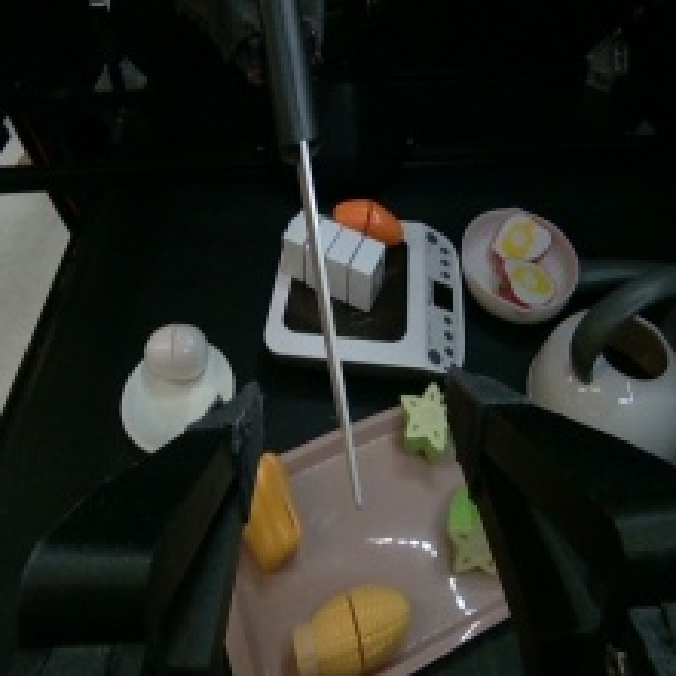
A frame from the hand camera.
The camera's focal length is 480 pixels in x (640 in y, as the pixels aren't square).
1. Find a white dish and give the pixel. Answer 'unknown' if you can't see it.
x=169, y=383
2. camera to the kettle distance pls
Answer 'unknown' if you can't see it.
446 mm
3. The pink cutting board near x=399, y=579: less than 720 mm from camera? Answer 'unknown' if you can't see it.
yes
